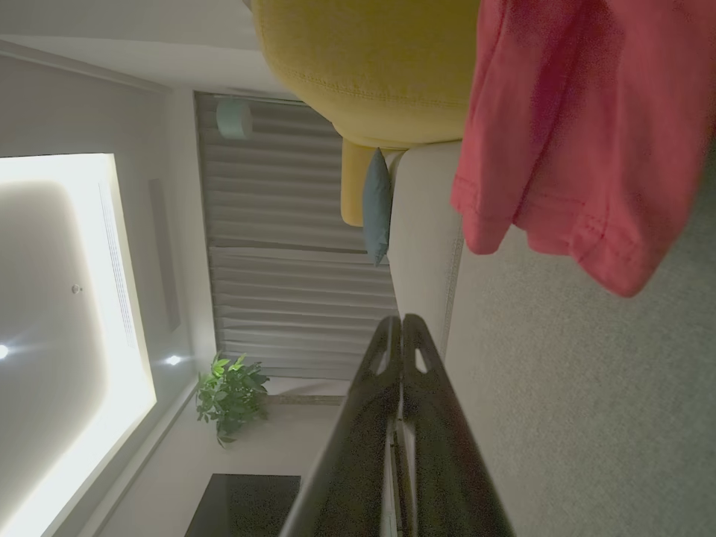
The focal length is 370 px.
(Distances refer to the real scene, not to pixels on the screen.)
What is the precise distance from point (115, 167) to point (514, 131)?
363.0 centimetres

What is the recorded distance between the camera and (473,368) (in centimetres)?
33.0

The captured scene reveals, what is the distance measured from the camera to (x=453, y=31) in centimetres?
47.6

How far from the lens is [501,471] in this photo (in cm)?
25.1

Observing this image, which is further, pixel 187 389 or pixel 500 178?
pixel 187 389

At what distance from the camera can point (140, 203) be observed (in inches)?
134.09

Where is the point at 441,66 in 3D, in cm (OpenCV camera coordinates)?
(11.1, -26.8, 49.7)

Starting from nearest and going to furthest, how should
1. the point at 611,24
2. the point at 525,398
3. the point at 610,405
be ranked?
the point at 611,24
the point at 610,405
the point at 525,398

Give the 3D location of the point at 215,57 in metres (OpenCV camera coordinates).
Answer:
(-0.705, -1.051, 1.975)

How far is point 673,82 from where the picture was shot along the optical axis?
78mm

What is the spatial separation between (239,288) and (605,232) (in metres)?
4.276

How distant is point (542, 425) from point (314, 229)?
3.839m

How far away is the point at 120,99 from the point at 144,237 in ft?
3.607

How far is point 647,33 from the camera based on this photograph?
78mm

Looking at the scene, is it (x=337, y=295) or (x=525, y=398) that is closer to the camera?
(x=525, y=398)

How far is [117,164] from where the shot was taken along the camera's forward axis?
311.4cm

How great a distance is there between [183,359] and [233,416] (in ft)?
3.347

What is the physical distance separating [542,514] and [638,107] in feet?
0.729

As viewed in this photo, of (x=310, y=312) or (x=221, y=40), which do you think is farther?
(x=310, y=312)

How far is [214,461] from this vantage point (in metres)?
3.195

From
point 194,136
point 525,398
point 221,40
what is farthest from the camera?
point 194,136

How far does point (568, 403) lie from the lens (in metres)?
0.182

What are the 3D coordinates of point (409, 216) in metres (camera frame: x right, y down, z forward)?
(0.151, -0.149, 1.065)
